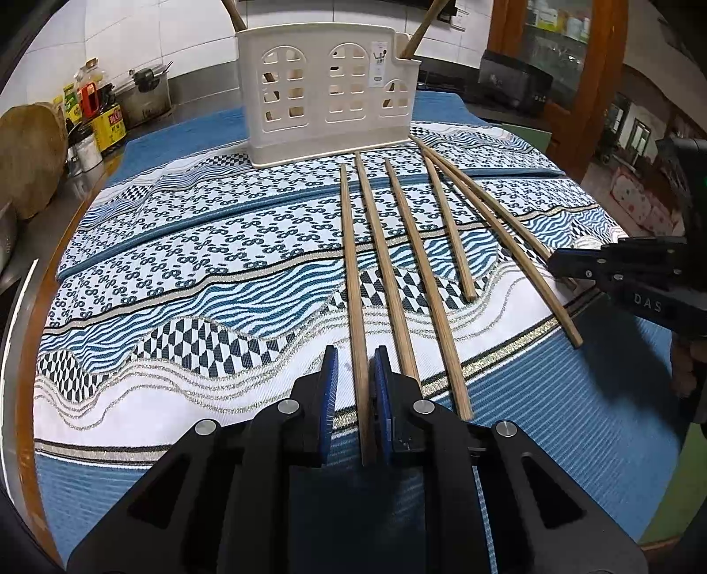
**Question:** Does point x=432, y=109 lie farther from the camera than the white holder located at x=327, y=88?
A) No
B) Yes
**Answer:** B

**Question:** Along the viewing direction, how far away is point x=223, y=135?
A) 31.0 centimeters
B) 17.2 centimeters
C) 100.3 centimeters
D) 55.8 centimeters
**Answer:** A

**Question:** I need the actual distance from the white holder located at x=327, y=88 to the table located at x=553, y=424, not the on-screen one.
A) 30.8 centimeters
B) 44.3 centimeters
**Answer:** A

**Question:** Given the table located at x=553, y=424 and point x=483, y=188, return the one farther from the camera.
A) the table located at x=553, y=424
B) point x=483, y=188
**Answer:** B

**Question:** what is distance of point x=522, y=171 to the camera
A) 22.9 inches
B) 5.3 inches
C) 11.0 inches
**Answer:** C

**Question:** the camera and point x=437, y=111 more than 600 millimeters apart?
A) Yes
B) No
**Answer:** B

